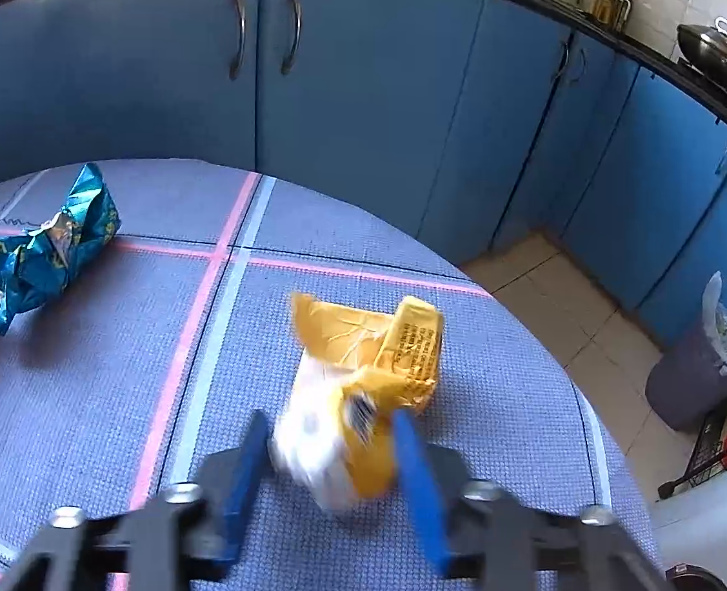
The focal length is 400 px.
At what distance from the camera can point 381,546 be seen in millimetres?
105

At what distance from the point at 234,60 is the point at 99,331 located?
1.141 feet

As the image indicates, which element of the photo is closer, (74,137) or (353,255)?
(353,255)

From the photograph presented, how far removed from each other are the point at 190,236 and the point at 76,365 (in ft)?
0.277

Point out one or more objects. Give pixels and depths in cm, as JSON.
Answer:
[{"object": "yellow wrapper", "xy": [365, 382], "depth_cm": 10.7}]

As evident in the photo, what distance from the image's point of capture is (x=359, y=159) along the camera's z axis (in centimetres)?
58.7

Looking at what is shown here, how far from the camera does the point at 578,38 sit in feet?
2.215

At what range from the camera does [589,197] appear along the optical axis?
1.133m

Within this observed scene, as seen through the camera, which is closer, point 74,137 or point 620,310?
point 74,137

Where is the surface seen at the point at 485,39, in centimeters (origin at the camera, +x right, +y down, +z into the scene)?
(21.3, -43.2, 54.6)

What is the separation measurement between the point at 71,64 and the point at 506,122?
0.783 metres

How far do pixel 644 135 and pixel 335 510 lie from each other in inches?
50.17

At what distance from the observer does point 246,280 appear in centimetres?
16.8

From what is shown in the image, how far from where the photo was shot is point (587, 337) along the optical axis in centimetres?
105.9

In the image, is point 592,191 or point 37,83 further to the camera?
point 592,191

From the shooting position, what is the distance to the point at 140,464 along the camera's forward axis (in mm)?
107

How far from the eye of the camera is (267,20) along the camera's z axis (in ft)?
1.124

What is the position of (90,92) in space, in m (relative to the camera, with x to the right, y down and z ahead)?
(-0.254, -0.201, 0.276)
